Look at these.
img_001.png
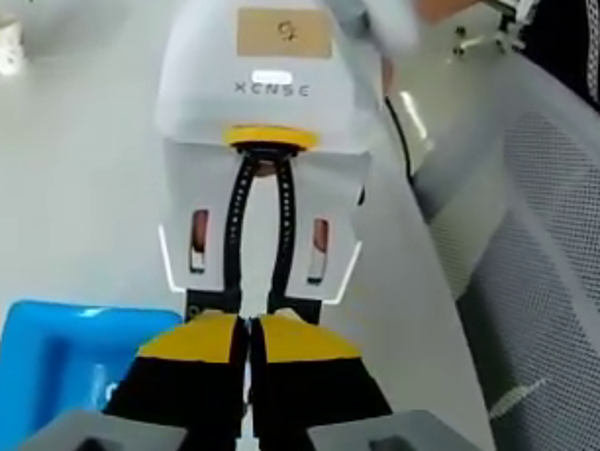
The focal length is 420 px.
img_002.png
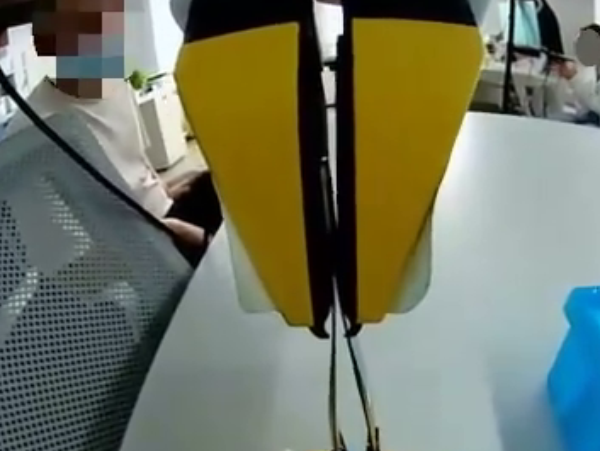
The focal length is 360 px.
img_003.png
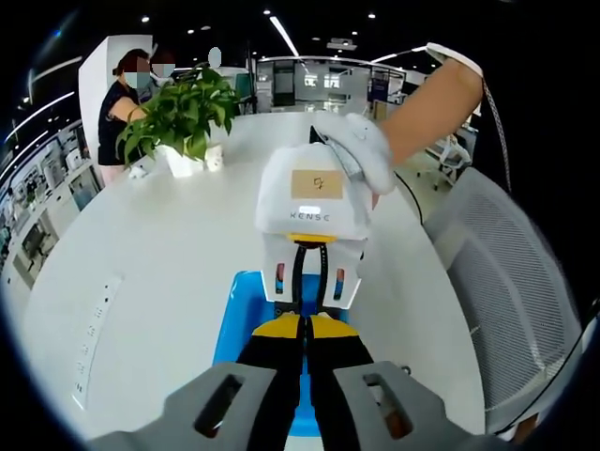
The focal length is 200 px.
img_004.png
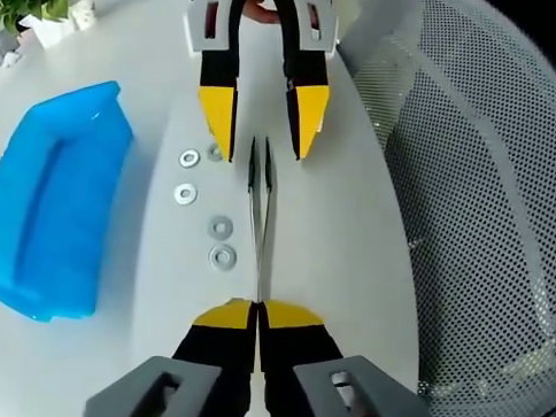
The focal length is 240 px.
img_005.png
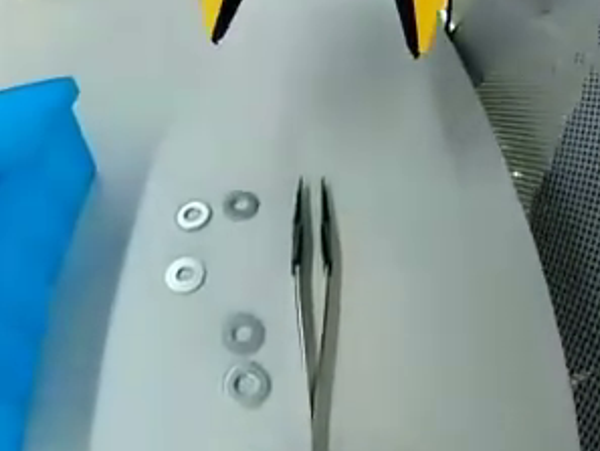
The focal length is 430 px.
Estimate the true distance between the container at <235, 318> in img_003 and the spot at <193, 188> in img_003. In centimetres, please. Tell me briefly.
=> 41.4 cm
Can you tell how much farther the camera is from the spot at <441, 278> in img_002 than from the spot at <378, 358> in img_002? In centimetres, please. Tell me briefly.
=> The spot at <441, 278> in img_002 is 4.5 cm farther back.
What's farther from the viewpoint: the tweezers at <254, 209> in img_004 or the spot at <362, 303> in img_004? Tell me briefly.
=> the tweezers at <254, 209> in img_004
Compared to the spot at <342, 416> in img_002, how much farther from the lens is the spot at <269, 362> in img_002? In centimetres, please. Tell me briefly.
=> Estimated 3.5 cm.
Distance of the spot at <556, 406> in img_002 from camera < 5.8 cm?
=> no
